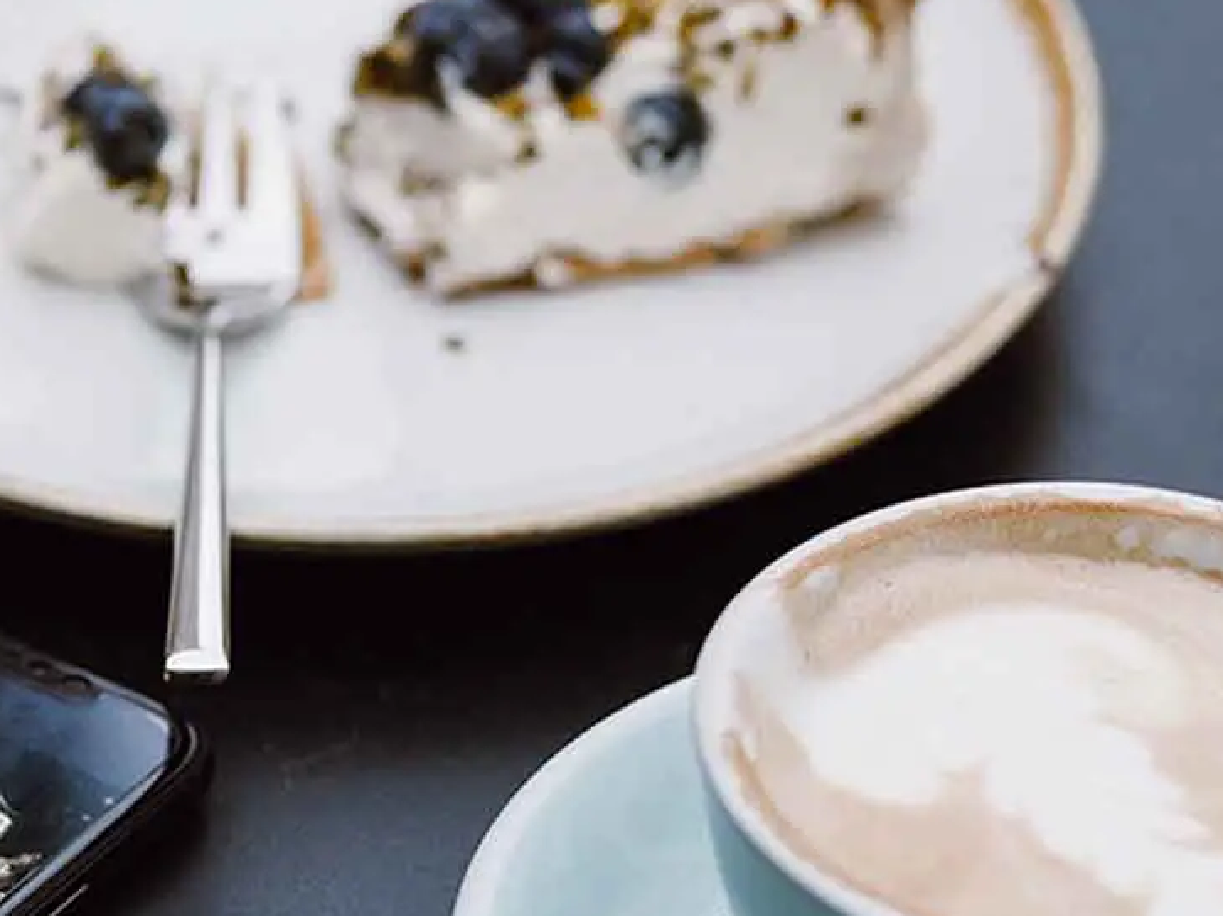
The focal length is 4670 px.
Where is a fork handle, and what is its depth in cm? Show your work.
Position in the image: (201, 531)
Endpoints: (194, 679), (211, 317)
Apparent span = sqrt((211 - 194)^2 + (679 - 317)^2) = 362 px
Real span: about 6.6 cm
Distance from the camera = focal length * real span / apparent span = 4670 * 6.6 / 362 = 85.1 cm
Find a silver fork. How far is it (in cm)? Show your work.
Position in the image: (223, 305)
Endpoints: (187, 677), (248, 88)
Apparent span = sqrt((248 - 187)^2 + (677 - 88)^2) = 592 px
Real span: about 11.9 cm
Distance from the camera = focal length * real span / apparent span = 4670 * 11.9 / 592 = 93.9 cm
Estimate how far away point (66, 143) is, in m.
0.945
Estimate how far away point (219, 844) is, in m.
0.826
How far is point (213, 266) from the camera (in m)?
0.936
